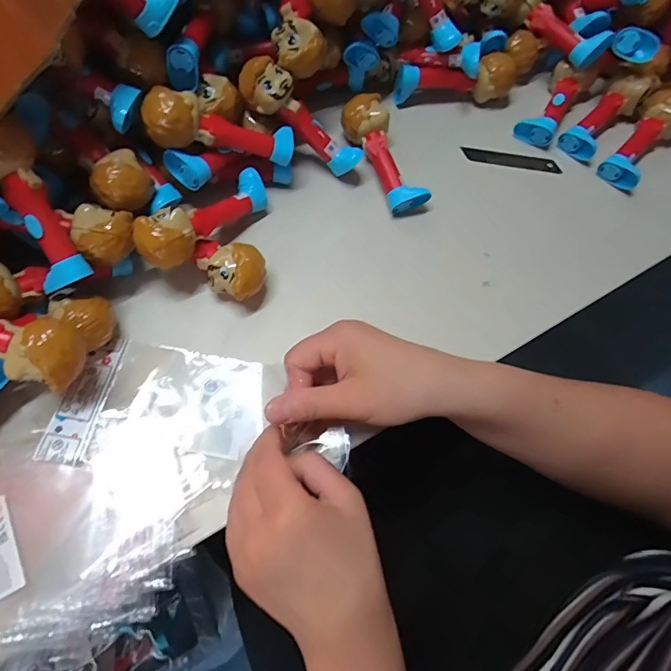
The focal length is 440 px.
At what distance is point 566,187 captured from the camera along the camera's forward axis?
18.30 inches

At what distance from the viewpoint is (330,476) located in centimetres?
28.7

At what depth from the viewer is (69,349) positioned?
0.922 ft

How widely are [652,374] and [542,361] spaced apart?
31.8 centimetres

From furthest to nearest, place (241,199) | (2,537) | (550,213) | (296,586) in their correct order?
1. (550,213)
2. (241,199)
3. (2,537)
4. (296,586)

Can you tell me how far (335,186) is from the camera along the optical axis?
16.77 inches

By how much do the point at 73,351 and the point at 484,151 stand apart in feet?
1.384

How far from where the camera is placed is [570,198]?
47.4 centimetres

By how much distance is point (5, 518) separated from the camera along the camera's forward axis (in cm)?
29.3

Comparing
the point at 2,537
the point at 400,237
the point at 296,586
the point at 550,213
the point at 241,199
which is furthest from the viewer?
the point at 550,213

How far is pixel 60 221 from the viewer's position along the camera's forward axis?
30.9 cm

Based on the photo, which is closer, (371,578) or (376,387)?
(371,578)

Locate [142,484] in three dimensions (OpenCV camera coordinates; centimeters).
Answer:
(-13.7, 10.4, 31.4)

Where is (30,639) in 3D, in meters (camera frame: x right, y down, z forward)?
(-0.189, 0.187, 0.277)

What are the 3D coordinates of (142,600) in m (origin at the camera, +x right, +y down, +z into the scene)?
(-0.126, 0.171, 0.293)

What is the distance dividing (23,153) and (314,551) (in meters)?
0.306

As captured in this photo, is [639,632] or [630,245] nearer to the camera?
[639,632]

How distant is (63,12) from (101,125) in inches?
3.57

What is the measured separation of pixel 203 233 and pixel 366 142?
18.4 centimetres

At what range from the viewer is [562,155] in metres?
0.463

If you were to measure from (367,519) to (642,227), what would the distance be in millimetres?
426

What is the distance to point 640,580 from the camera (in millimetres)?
353

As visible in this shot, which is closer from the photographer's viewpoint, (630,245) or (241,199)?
(241,199)
